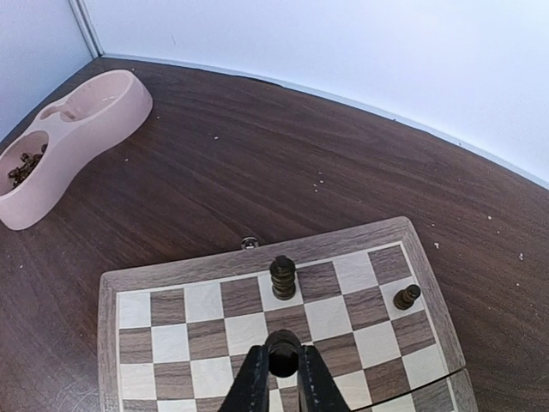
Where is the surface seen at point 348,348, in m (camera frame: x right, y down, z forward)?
(0.051, 0.104, 0.189)

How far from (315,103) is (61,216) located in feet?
1.211

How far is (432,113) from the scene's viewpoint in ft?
1.159

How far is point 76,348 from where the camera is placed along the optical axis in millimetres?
209

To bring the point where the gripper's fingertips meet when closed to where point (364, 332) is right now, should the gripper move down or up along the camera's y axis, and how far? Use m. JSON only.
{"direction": "down", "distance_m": 0.041}

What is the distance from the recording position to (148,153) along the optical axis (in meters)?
0.346

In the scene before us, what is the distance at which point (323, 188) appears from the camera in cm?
30.1

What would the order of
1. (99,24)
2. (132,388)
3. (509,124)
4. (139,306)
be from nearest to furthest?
(132,388) → (139,306) → (509,124) → (99,24)

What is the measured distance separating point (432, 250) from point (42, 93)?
80.8cm

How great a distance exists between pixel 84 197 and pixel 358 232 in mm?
322

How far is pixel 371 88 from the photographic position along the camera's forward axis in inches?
14.87

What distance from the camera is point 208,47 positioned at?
0.457 meters

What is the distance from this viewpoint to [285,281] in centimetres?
18.5

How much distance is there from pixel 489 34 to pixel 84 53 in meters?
0.833

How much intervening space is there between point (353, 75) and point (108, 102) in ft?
1.281

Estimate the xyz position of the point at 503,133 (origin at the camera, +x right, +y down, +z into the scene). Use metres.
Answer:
(0.308, -0.096, 0.307)

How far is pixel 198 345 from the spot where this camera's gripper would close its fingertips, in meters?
0.130

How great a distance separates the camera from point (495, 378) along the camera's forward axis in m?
0.176

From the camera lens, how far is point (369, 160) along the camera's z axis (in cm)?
31.9

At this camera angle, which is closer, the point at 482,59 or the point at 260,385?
the point at 260,385

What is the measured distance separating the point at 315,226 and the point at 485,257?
0.183m

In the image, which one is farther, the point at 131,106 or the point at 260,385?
the point at 131,106

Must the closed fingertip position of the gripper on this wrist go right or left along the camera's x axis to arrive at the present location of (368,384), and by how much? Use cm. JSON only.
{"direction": "right", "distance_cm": 6.2}

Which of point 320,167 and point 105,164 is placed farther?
point 105,164

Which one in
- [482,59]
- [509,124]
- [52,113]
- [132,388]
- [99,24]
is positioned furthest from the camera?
[99,24]

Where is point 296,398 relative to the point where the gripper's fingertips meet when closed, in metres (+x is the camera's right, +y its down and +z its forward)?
(0.011, 0.080, 0.078)

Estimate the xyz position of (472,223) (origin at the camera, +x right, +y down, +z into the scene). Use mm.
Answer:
(209, 21, 267)
